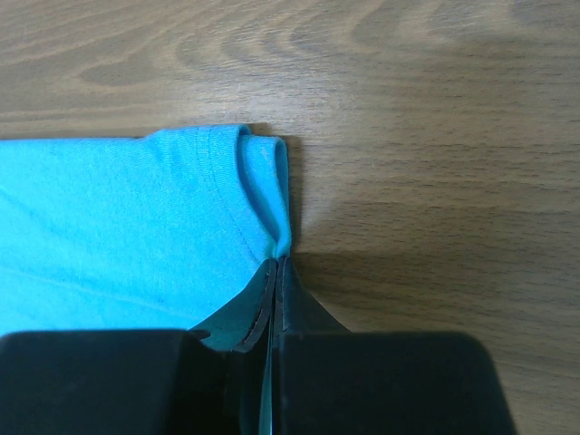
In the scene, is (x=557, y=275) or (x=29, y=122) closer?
(x=557, y=275)

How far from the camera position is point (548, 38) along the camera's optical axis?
10.2cm

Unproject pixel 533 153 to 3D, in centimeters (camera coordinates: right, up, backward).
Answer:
(7.6, 2.1, -11.1)

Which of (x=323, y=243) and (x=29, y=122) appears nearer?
(x=323, y=243)

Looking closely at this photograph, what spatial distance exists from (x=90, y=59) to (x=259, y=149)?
101 mm

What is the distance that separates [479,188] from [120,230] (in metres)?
0.166

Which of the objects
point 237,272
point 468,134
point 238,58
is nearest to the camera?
point 468,134

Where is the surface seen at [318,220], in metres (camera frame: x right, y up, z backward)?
(0.011, 0.000, -0.144)

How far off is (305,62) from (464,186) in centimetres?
7.1

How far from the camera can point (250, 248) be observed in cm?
15.5

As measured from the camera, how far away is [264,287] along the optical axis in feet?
0.355

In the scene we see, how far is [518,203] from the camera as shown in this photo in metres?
0.116

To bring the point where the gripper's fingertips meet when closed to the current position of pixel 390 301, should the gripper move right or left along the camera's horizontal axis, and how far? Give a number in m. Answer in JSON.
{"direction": "right", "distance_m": 0.044}

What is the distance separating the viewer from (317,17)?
0.408ft

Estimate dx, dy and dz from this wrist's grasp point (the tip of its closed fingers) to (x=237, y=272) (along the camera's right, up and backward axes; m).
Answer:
(-0.019, -0.004, -0.013)

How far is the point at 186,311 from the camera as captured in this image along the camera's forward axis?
0.182 metres

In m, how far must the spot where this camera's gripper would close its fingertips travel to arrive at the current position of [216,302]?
0.043

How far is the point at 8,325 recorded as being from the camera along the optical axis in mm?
256

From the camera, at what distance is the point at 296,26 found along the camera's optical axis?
0.419 feet

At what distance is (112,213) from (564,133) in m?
0.190

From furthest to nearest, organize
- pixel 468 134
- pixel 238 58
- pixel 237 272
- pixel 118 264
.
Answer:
pixel 118 264 → pixel 237 272 → pixel 238 58 → pixel 468 134

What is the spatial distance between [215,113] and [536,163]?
11.8 cm

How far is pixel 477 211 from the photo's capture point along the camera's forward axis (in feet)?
0.398

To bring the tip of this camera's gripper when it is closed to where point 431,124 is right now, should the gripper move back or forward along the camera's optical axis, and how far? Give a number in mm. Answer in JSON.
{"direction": "back", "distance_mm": 29}

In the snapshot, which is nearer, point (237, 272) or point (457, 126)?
point (457, 126)

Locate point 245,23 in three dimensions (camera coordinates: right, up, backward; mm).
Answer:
(-18, 74, -134)

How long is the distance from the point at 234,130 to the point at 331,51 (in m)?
0.045
